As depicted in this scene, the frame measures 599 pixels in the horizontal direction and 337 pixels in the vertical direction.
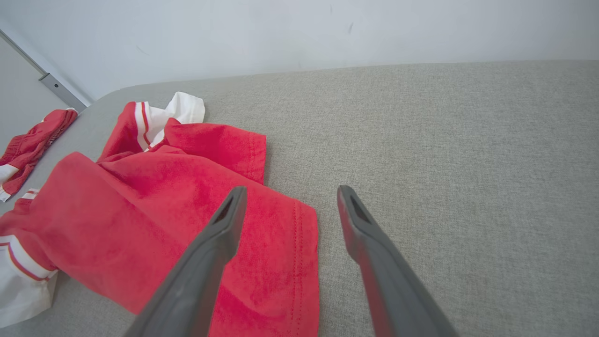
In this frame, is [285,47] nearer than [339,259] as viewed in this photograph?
No

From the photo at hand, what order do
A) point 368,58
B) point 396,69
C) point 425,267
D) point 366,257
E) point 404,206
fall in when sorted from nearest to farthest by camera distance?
point 366,257 → point 425,267 → point 404,206 → point 396,69 → point 368,58

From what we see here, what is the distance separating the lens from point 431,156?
0.637ft

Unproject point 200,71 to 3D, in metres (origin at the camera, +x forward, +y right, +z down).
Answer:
(0.595, -0.256, -0.299)

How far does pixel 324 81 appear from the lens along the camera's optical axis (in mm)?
315

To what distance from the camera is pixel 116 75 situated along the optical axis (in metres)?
0.714

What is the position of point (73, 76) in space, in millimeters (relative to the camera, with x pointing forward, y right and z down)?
(787, -812, -396)

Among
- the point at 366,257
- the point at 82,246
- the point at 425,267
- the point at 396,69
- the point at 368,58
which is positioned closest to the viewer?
the point at 366,257

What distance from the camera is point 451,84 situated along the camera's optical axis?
0.249m

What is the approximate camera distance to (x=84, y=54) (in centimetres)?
68.0

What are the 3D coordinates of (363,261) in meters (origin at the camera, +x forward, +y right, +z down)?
(0.078, 0.022, 0.026)

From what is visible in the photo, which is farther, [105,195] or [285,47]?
[285,47]

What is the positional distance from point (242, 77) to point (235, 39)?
6.96 inches

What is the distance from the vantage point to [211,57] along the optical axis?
0.552m

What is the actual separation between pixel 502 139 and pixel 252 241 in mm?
224

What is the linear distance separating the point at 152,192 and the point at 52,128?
44.4cm

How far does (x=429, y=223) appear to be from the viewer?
6.39 inches

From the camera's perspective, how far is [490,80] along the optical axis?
9.48 inches

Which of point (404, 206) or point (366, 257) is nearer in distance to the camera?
point (366, 257)

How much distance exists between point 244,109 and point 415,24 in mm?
323

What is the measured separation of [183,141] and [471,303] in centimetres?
26.1

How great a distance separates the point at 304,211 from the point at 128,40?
737 mm

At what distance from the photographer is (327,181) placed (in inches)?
8.01
